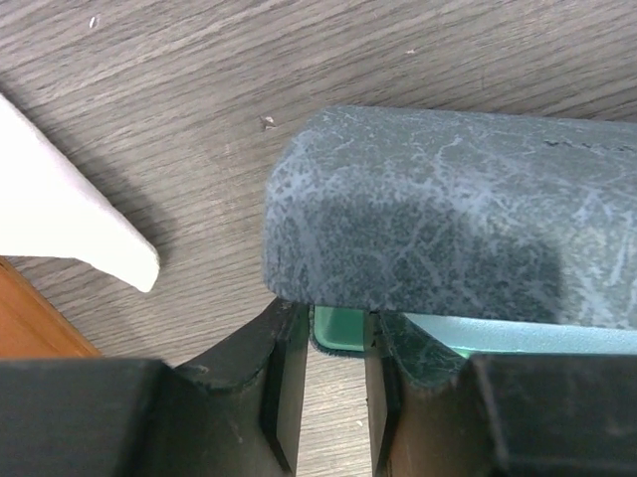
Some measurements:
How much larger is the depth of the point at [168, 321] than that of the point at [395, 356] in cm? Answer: ~8.3 cm
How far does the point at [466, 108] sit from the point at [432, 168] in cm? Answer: ~6.7 cm
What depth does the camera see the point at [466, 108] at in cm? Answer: ~12.1 cm
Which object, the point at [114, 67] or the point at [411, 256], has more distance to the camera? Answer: The point at [114, 67]
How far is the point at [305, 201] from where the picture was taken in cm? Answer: ~6.5 cm
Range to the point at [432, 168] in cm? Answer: ~6.5 cm
